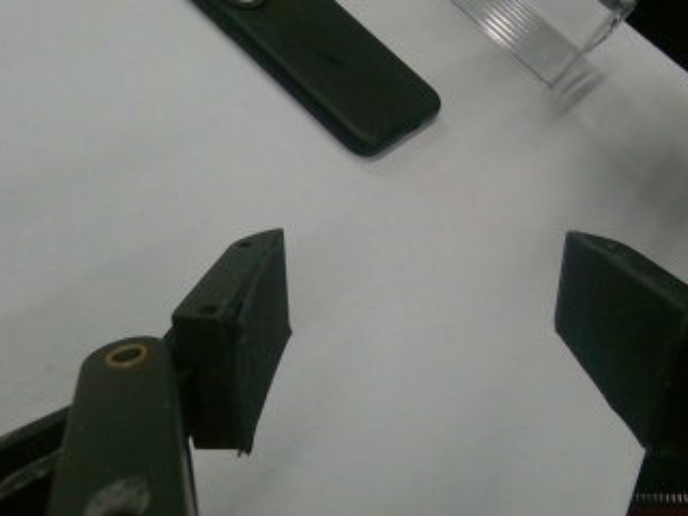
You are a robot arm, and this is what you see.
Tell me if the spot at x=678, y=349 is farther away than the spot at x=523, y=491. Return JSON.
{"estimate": false}
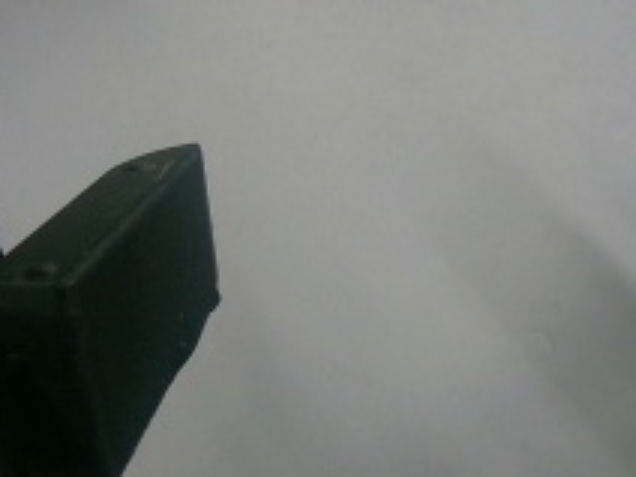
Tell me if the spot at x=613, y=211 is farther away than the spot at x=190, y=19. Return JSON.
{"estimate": false}
